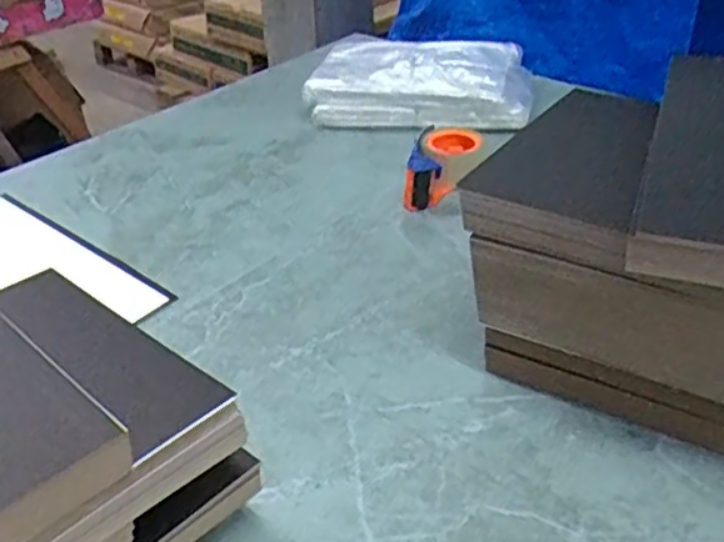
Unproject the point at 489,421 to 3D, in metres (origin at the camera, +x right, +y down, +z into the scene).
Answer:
(0.114, 0.135, 0.693)

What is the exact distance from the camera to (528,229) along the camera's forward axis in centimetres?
62.6

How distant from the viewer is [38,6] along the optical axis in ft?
7.227

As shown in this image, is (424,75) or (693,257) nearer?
(693,257)

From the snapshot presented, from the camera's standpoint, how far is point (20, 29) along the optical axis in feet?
7.196

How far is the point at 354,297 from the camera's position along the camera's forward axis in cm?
85.3

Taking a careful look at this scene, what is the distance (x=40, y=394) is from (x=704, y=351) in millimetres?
481

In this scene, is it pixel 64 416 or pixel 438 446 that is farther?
pixel 438 446

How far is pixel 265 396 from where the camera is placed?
73.0 cm

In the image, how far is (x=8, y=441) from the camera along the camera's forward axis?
17.55 inches

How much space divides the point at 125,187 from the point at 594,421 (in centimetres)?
74.3

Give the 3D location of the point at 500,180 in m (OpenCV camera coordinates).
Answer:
(0.182, -0.119, 1.015)

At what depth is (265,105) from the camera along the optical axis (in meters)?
1.308

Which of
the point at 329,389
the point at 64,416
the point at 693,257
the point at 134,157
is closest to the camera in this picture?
the point at 64,416

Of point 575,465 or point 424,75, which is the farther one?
point 424,75

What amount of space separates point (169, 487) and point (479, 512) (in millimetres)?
248

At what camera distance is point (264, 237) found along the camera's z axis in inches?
38.25

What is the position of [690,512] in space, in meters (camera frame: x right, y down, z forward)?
(0.257, 0.189, 0.609)

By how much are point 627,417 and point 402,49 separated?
85.8 cm

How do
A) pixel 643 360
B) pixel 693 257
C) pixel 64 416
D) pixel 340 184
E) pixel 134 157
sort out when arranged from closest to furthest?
1. pixel 64 416
2. pixel 693 257
3. pixel 643 360
4. pixel 340 184
5. pixel 134 157

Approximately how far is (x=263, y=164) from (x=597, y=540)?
0.739 metres

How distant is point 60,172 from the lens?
116.4 centimetres

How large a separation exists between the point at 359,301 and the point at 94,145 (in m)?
0.645
